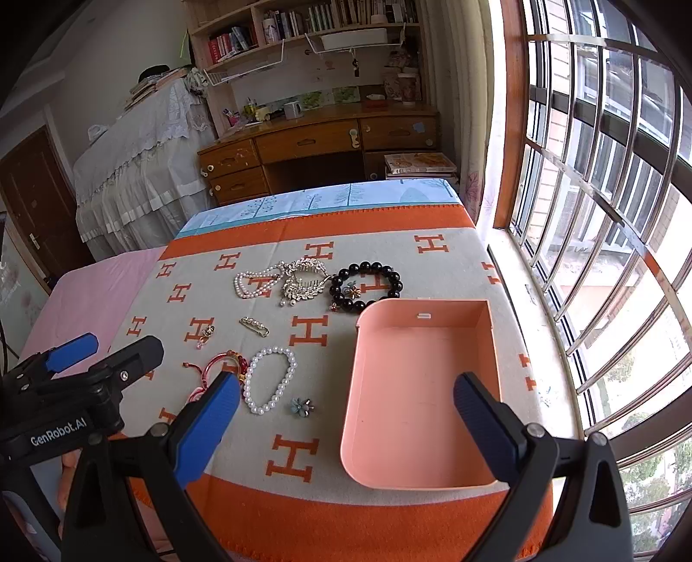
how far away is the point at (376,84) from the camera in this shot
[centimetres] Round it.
116 cm or so.
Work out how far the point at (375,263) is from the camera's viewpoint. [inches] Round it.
Close to 14 in.
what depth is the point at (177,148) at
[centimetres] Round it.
Depth: 104 cm.
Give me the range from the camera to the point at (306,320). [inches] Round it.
Its depth is about 13 in.
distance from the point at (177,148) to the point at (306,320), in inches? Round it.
About 55 in, straight-line.
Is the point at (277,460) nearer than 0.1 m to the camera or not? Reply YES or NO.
NO
